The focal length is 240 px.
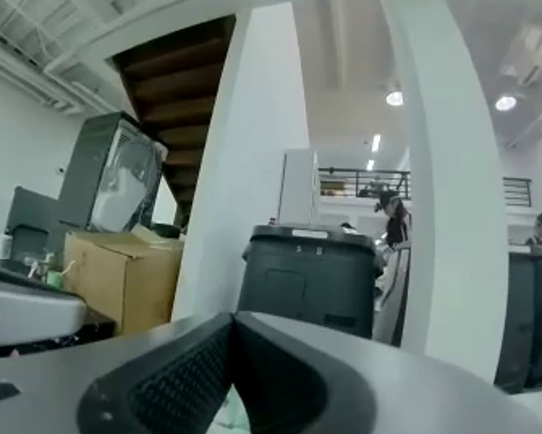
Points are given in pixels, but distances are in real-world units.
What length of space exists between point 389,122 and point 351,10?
9.829 feet

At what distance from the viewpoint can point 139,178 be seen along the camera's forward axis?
1.660 metres

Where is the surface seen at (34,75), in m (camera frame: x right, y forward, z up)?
(-2.682, 1.751, 1.618)

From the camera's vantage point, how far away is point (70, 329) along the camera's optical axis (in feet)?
0.402

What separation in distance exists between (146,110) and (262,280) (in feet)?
7.520

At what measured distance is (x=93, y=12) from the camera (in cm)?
121.2

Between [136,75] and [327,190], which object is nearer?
[136,75]

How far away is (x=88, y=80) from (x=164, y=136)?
120.0 cm

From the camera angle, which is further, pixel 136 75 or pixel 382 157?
pixel 382 157

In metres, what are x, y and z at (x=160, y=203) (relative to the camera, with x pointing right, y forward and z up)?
(-1.509, 3.138, 0.177)

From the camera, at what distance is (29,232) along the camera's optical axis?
2.016m

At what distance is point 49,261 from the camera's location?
86.9 centimetres

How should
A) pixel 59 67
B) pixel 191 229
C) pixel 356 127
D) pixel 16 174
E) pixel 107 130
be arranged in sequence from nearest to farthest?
pixel 191 229
pixel 107 130
pixel 59 67
pixel 16 174
pixel 356 127

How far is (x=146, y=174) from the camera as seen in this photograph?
1.718 m

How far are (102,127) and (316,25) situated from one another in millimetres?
3871

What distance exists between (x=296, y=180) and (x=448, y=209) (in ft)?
5.365

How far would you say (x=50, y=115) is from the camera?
7.836 feet

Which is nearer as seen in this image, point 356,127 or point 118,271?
point 118,271

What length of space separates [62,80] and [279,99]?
2.460m

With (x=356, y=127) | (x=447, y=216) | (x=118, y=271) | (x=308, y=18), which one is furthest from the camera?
(x=356, y=127)

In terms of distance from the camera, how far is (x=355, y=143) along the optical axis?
613.8 cm

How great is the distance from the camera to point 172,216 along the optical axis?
335.1 cm

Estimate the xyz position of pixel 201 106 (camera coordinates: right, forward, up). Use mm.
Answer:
(-628, 2060, 1030)
